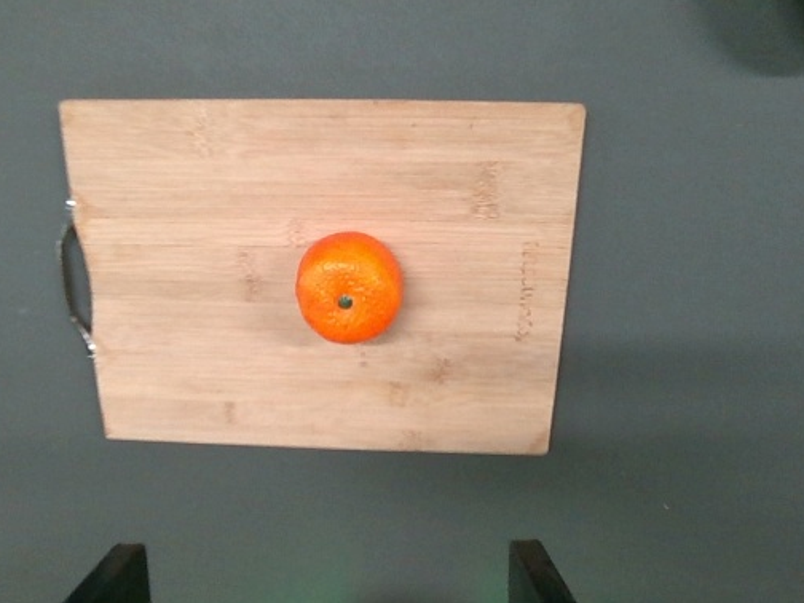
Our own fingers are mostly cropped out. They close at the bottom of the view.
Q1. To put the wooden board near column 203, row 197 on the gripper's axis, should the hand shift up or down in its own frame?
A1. up

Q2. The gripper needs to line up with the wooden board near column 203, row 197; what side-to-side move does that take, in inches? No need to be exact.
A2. left 4

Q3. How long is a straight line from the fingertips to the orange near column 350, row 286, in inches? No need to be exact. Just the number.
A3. 9

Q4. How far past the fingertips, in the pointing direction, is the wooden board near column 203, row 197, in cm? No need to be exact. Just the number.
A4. 25

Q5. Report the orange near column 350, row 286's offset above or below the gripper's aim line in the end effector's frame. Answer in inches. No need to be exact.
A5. up 3

